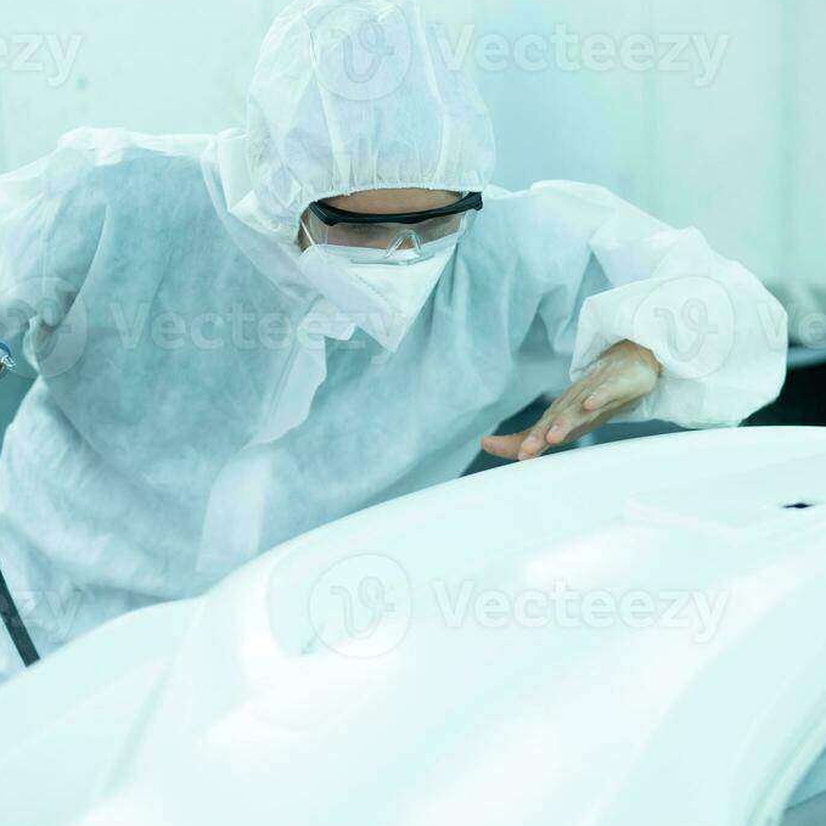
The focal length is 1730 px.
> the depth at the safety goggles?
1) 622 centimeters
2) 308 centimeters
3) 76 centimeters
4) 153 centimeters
4)
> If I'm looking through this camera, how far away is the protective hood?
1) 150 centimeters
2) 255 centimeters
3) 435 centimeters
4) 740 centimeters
1)
